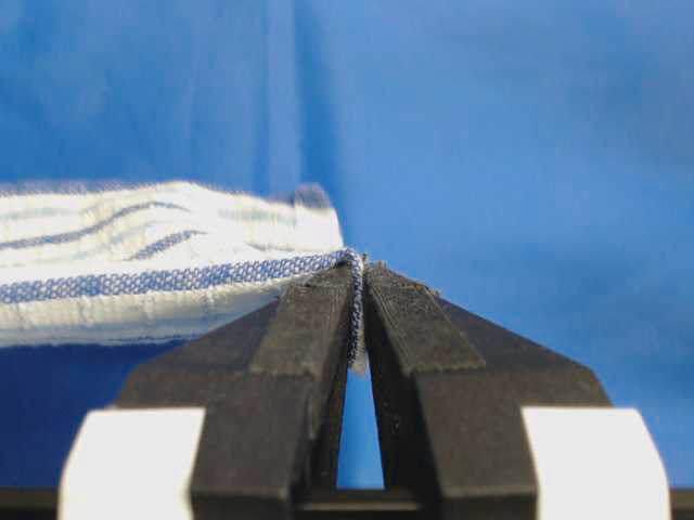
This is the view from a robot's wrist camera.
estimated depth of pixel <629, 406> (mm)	258
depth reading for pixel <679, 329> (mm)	273
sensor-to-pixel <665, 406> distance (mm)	260
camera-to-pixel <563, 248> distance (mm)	278
